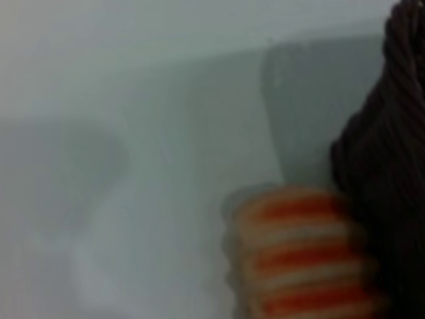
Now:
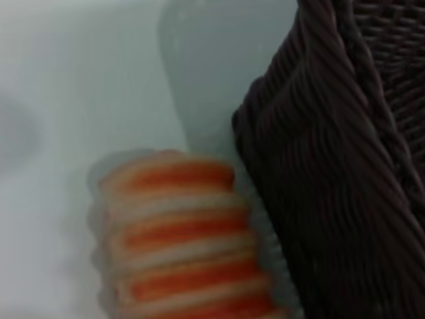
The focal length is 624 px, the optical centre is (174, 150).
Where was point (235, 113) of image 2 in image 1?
[333, 144]
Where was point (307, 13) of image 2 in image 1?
[391, 63]
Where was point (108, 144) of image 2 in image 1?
[218, 175]
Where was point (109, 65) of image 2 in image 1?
[218, 106]
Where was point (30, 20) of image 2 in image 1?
[151, 70]
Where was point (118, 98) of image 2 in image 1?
[226, 134]
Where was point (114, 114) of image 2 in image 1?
[223, 149]
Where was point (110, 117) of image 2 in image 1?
[219, 151]
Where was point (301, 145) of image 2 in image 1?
[391, 175]
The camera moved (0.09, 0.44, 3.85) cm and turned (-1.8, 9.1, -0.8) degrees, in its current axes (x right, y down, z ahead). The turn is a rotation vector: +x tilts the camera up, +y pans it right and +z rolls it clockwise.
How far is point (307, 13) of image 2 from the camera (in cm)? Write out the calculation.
In image 1: (391, 63)
Lens distortion: small
Corrected for the turn = (391, 63) rotated by (1.8, -9.1, 0.8) degrees = (287, 49)
Parallax in y = 49 - 13 = 36 px
Pixels from centre = 49 - 150 = -101 px
Depth = (focal length * move down - pixels from centre * move ahead) / parallax = (624 * 0.44 - (-101) * 3.85) / 36 = (274.56 - (-388.85)) / 36 = 663.41 / 36 = 18.4 cm
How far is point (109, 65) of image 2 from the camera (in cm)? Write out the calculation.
In image 1: (218, 106)
Lens distortion: small
Corrected for the turn = (218, 106) rotated by (1.8, -9.1, 0.8) degrees = (119, 86)
Parallax in y = 86 - 65 = 21 px
Pixels from centre = 86 - 150 = -64 px
Depth = (focal length * move down - pixels from centre * move ahead) / parallax = (624 * 0.44 - (-64) * 3.85) / 21 = (274.56 - (-246.4)) / 21 = 520.96 / 21 = 24.8 cm
